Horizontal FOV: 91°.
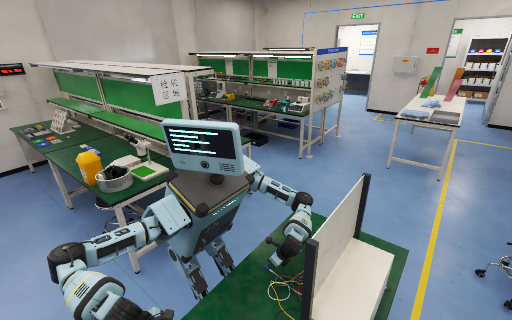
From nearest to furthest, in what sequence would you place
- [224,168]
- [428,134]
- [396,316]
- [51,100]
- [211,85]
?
[224,168] < [396,316] < [51,100] < [428,134] < [211,85]

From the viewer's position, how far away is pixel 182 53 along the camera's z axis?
19.305 ft

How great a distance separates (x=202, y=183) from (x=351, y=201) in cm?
60.9

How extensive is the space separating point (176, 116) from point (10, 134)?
344.6cm

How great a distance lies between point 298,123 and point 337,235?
15.417ft

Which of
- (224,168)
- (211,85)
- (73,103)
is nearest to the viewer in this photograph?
(224,168)

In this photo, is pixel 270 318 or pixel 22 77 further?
pixel 22 77

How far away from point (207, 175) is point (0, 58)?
450.9 cm

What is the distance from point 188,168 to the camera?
1.061 metres

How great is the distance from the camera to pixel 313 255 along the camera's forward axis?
677 mm

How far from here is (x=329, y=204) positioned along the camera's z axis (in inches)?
121.04

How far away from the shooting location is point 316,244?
2.191ft

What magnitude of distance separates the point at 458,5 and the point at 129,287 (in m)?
7.208

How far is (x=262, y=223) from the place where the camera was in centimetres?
278.9

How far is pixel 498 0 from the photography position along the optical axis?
4728mm

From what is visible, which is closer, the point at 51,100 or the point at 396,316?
the point at 396,316

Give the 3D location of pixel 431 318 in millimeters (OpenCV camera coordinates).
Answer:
(1246, 1125, 1804)

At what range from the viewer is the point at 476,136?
498.0cm

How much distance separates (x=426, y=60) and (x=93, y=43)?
6.779 meters

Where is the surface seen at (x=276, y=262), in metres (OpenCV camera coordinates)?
(0.088, 0.439, 1.088)

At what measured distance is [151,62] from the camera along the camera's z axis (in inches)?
209.23

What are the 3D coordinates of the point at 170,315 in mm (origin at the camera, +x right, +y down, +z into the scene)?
(-223, 406, 664)

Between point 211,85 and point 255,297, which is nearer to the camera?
point 255,297
